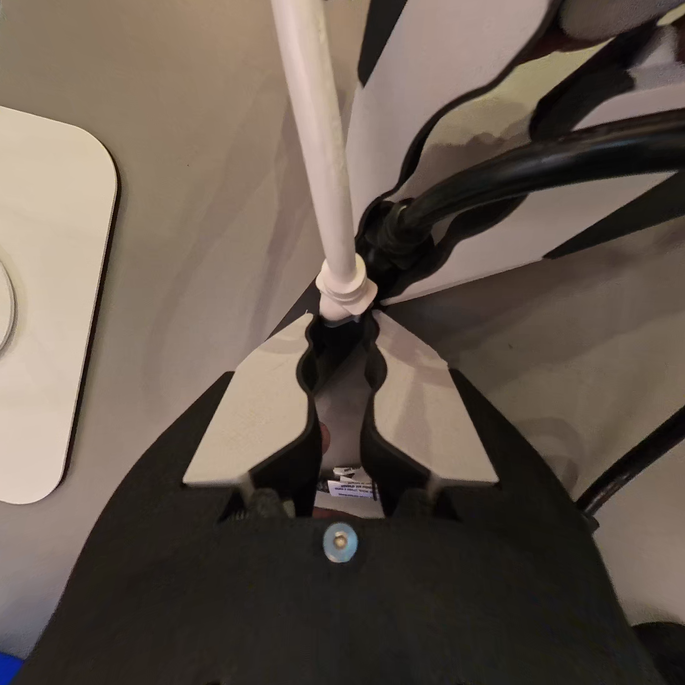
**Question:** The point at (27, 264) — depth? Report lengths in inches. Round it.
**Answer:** Roughly 7 inches from the viewpoint.

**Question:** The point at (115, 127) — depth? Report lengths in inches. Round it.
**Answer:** Roughly 6 inches from the viewpoint.

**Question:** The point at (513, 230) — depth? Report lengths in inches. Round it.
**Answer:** Roughly 3 inches from the viewpoint.

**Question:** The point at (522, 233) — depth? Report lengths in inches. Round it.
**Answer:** Roughly 3 inches from the viewpoint.

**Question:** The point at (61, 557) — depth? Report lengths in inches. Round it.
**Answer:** Roughly 7 inches from the viewpoint.

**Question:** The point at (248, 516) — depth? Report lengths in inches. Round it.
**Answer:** Roughly 2 inches from the viewpoint.

